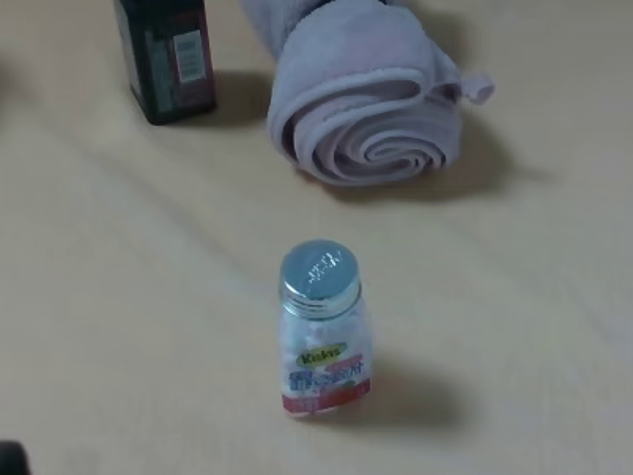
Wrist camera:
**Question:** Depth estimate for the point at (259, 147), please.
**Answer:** 545 mm

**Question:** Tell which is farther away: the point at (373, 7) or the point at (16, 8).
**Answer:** the point at (16, 8)

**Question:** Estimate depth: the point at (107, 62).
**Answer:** 593 mm

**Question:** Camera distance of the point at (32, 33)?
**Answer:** 610 mm

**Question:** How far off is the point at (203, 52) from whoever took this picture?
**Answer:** 536 mm

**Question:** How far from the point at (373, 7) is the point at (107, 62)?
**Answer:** 181 mm

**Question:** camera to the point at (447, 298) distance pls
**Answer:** 474 mm

